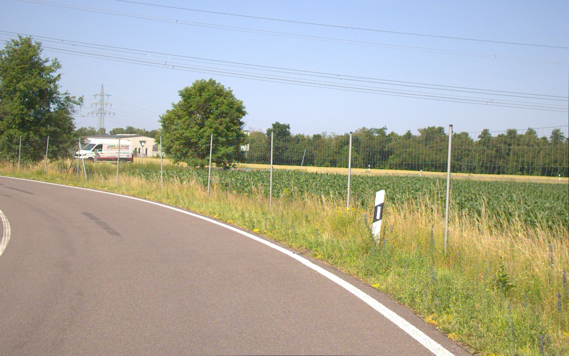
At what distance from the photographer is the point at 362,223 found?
18.1 meters

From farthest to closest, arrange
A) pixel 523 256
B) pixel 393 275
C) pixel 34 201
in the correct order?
pixel 34 201 > pixel 393 275 > pixel 523 256

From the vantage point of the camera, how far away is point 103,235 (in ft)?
62.0

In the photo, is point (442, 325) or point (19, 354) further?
point (442, 325)

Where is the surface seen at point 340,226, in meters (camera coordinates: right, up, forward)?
(1.05, -0.94, 18.51)

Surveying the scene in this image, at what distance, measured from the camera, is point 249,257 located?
1502 cm

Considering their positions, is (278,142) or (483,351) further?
(278,142)

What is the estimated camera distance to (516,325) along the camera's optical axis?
7.88 metres

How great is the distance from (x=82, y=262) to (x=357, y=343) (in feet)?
23.2

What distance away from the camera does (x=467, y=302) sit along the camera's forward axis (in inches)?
388

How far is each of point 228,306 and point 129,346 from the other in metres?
2.47

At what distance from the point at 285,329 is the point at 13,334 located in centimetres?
240

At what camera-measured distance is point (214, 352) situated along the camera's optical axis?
804 cm

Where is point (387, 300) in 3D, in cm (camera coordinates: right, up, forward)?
(111, -132, 1073)

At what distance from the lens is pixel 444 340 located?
27.8 feet

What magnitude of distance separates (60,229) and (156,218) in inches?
130

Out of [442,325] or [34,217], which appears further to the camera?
[34,217]

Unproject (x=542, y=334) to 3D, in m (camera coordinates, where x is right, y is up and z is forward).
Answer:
(2.09, -1.28, 8.18)

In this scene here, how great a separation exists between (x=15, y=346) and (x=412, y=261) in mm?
6256

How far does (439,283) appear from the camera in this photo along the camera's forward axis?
454 inches

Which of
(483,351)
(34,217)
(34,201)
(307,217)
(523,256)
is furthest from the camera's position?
(34,201)

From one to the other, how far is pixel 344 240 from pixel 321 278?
429 cm

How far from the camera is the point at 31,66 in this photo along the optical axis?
68038 millimetres
